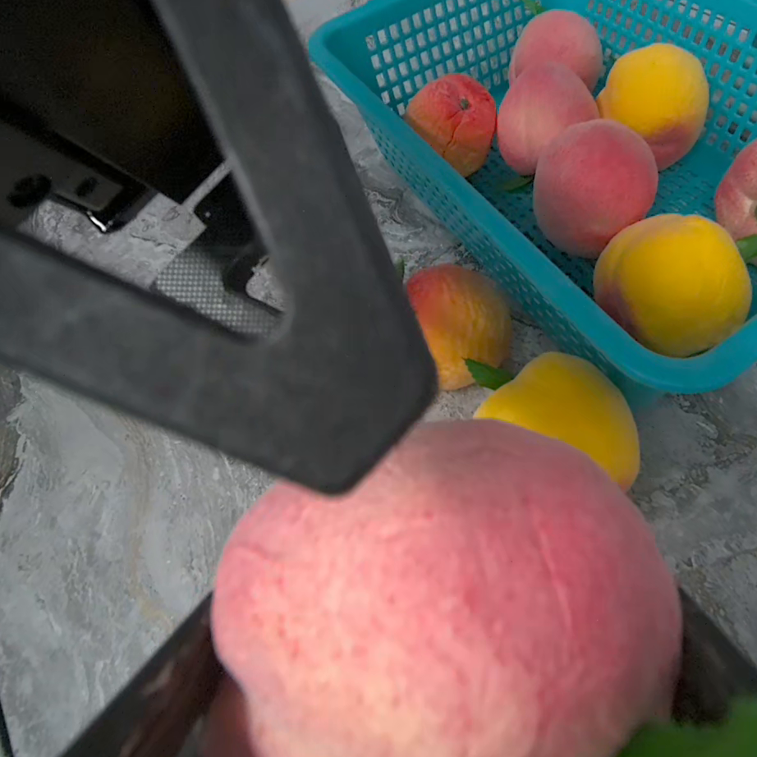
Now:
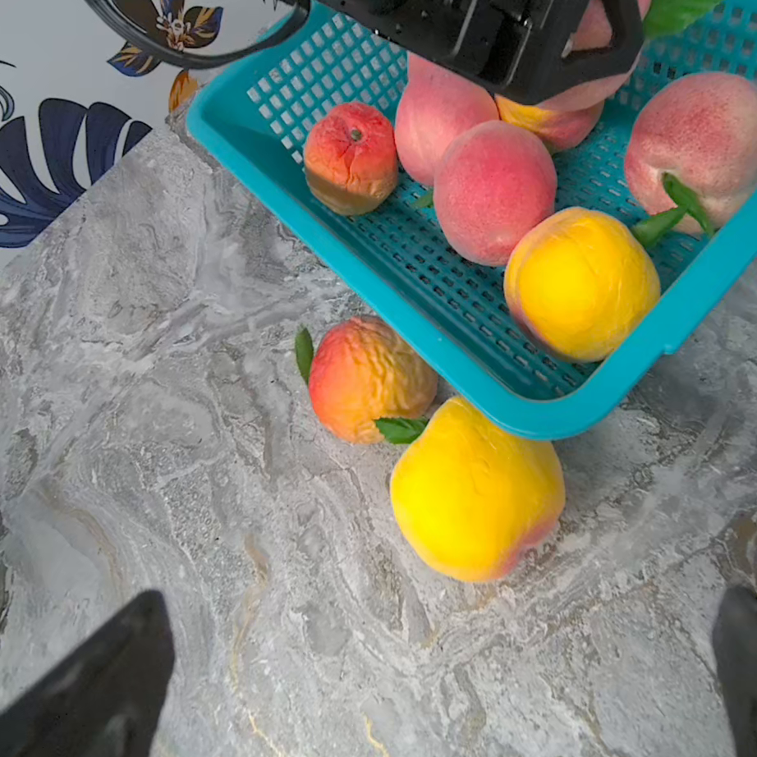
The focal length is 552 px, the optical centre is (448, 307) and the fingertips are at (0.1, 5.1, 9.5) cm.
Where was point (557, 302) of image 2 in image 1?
[662, 288]
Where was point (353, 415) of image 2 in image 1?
[442, 348]
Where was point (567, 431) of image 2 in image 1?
[690, 386]
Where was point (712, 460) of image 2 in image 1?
out of view
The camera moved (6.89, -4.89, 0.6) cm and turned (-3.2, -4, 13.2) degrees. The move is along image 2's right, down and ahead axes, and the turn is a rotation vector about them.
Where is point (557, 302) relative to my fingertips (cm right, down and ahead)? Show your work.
Same point in image 1: (662, 288)
Lens distortion: small
With the camera's turn undone = (662, 288) rotated by (3.2, 4, -13.2) degrees = (695, 202)
Shift in x = 695 - 557 = 138 px
Pixels from centre = 695 - 448 = 247 px
Depth = (focal length * move right - pixels from centre * move ahead) / shift = (552 * 6.89 - 247 * 0.6) / 138 = (3803.28 - 148.2) / 138 = 3655.08 / 138 = 26.5 cm
Right of the camera = (x - centre x) * depth / focal length = (557 - 448) * 26.5 / 552 = 5.2 cm
Down from the camera = (y - centre y) * depth / focal length = (302 - 307) * 26.5 / 552 = -0.2 cm
From the fingertips = (right, down, depth) - fingertips = (5.2, -0.2, 26.5) - (0.1, 5.1, 9.5) = (5.1, -5.3, 17.0) cm
Would the fingertips close on that exact spot? no
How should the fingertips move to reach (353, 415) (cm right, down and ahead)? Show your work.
Same point in image 1: (442, 348)
Lens distortion: small
With the camera's turn undone = (442, 348) rotated by (3.2, 4, -13.2) degrees = (486, 313)
Shift in x = 486 - 353 = 133 px
Pixels from centre = 486 - 448 = 38 px
Depth = (focal length * move right - pixels from centre * move ahead) / shift = (552 * 6.89 - 38 * 0.6) / 133 = (3803.28 - 22.8) / 133 = 3780.48 / 133 = 28.4 cm
Right of the camera ≈ -4.9 cm
Down from the camera ≈ 5.1 cm
From the fingertips = (right, down, depth) - fingertips = (-4.9, 5.1, 28.4) - (0.1, 5.1, 9.5) = (-5.0, 0.0, 18.9) cm
Would the fingertips close on that exact spot? no
